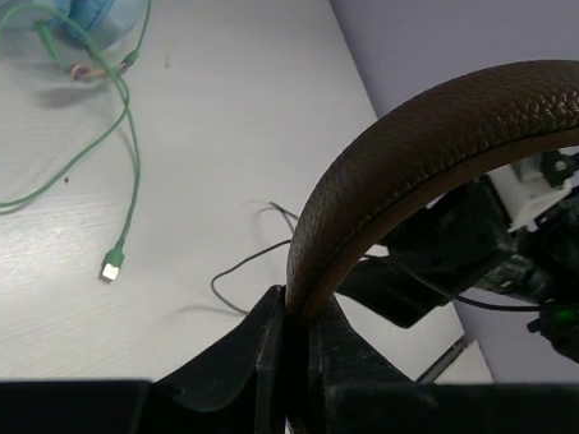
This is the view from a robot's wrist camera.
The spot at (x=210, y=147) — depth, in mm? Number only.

608

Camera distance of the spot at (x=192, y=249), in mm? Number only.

536

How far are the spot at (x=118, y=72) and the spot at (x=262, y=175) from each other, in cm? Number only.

21.4

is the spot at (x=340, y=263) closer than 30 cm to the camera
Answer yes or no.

Yes.

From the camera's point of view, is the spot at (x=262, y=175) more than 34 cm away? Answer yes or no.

Yes.

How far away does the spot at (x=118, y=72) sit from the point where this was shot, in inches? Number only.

20.5

